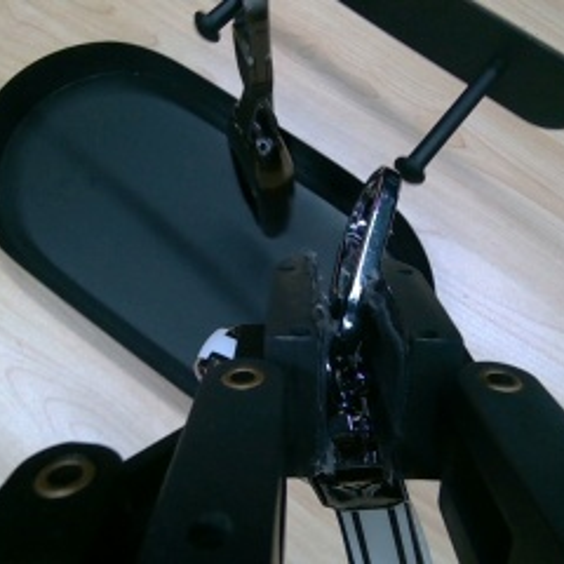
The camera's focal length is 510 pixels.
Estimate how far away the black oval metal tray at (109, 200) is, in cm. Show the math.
Actual size ≈ 16.3 cm
Edges: (71, 303), (227, 94)
Apparent size = sqrt((227 - 71)^2 + (303 - 94)^2) = 261 px
Depth = focal length * actual size / apparent size = 510 * 16.3 / 261 = 31.9 cm
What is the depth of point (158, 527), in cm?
4.9
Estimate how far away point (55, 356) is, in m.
0.302
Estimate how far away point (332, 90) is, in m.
0.346
